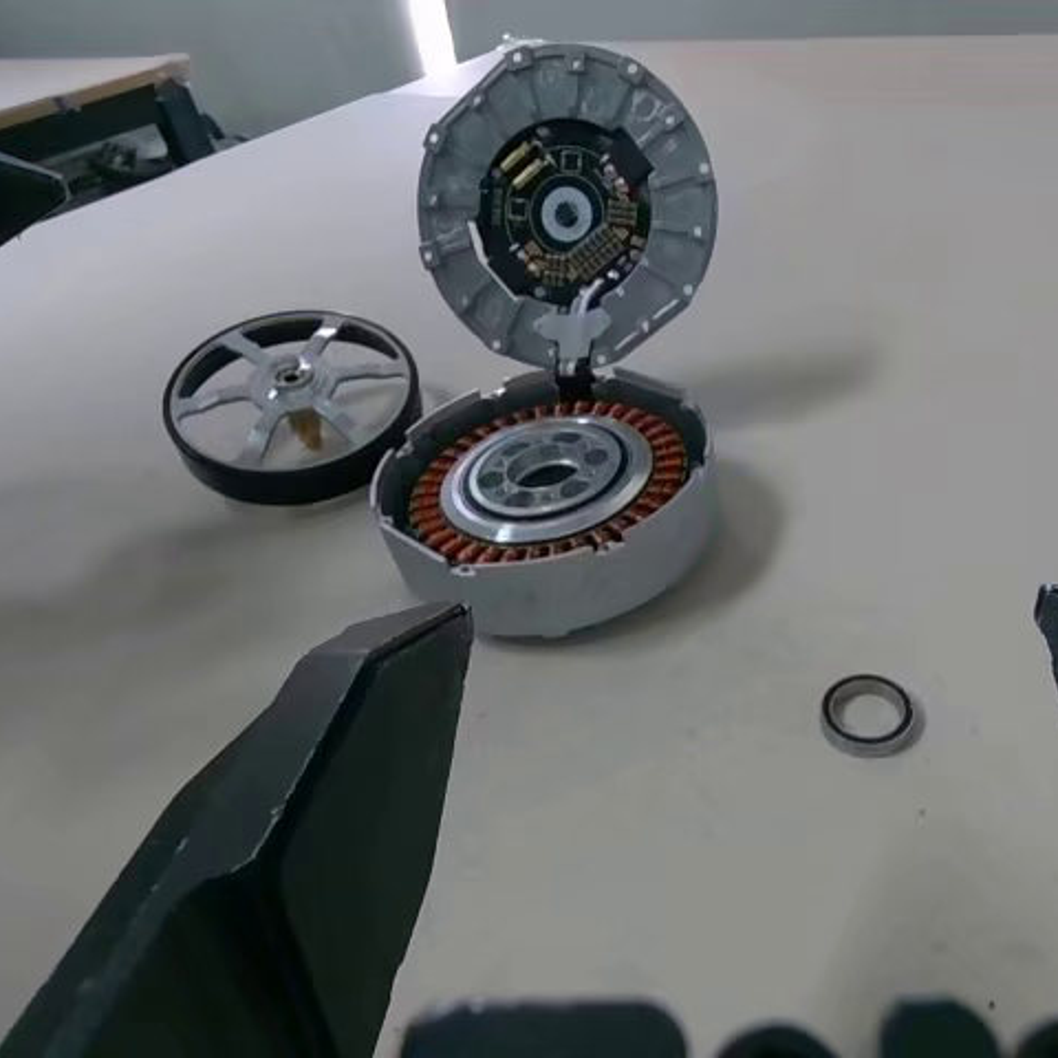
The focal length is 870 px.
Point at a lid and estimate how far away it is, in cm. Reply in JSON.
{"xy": [565, 197], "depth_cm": 25.2}
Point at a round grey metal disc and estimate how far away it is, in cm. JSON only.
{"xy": [545, 82], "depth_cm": 24.0}
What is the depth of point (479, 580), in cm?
20.4
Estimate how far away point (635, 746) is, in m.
0.193
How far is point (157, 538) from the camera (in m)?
0.279
